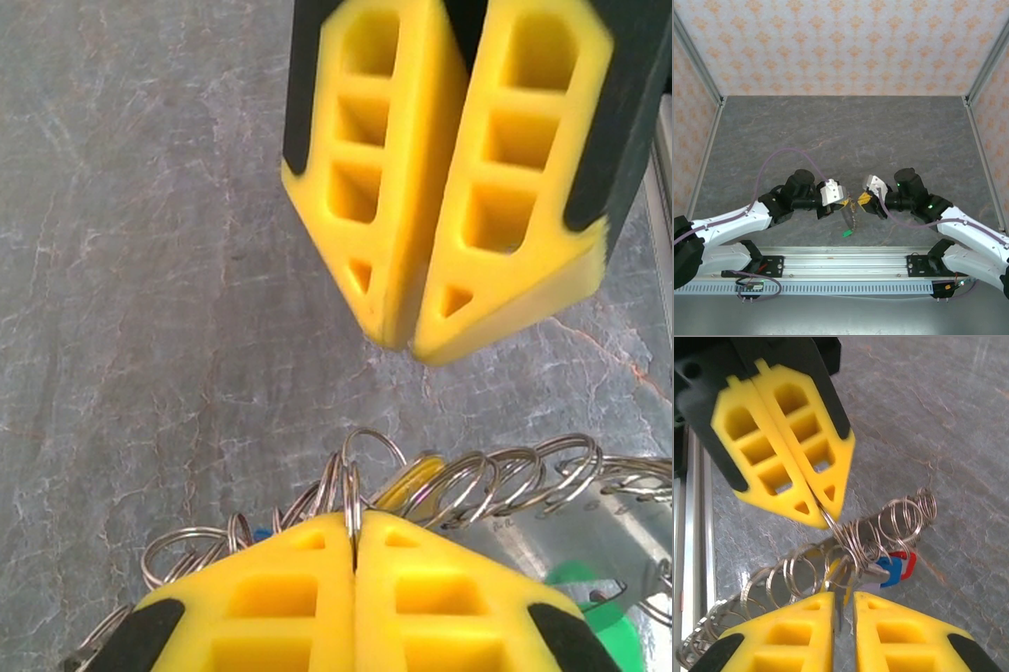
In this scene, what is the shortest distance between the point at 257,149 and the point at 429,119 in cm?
31.3

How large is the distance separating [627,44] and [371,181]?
45 millimetres

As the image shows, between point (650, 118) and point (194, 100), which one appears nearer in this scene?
point (650, 118)

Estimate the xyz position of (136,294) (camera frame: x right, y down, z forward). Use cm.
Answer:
(-11.5, -2.4, 31.9)

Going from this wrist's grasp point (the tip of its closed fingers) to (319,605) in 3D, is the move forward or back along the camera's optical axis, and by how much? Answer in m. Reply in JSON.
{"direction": "back", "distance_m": 0.030}

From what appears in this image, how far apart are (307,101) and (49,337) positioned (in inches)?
10.27

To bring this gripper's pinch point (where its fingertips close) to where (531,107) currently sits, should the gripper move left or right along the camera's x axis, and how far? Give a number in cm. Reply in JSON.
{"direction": "right", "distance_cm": 2.6}

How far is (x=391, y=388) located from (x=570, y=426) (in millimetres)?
82

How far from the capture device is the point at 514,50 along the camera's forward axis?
82 millimetres

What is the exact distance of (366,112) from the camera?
3.87 inches

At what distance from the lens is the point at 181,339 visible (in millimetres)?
295

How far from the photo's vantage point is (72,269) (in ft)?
1.10

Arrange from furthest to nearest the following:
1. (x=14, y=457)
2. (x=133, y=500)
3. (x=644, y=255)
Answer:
1. (x=644, y=255)
2. (x=14, y=457)
3. (x=133, y=500)

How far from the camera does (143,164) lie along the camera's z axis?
1.284ft

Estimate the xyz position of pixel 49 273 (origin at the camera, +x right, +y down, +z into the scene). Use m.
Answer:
(-0.174, -0.038, 0.338)

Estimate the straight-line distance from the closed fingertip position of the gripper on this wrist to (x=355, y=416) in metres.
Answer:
0.16

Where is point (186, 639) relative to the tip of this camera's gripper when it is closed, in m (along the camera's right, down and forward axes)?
(-0.019, -0.003, -0.036)

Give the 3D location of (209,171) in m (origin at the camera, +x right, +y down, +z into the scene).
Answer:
(-0.087, -0.113, 0.378)

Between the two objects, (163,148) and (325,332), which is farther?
(163,148)

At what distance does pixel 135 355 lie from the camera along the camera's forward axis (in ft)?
0.96

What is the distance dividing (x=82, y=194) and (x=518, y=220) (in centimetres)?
36.2

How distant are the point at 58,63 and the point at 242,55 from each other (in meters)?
0.17

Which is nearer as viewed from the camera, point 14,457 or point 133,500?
point 133,500

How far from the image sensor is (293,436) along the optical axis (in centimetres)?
25.4

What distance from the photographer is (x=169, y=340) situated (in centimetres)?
29.5

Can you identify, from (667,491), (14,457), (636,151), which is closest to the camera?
(636,151)

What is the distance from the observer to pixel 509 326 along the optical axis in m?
0.10
